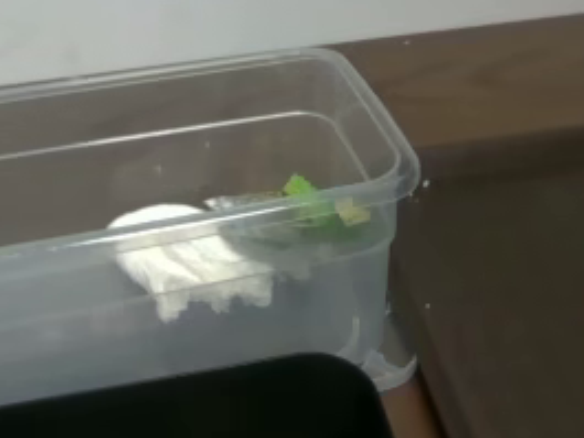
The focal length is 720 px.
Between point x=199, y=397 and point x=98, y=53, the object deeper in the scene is point x=98, y=53.
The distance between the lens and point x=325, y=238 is 26.8 centimeters.
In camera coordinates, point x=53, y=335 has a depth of 26.5 centimeters.
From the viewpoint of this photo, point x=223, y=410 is 27.4 centimeters away.
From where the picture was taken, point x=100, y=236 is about 24.6 centimeters away.
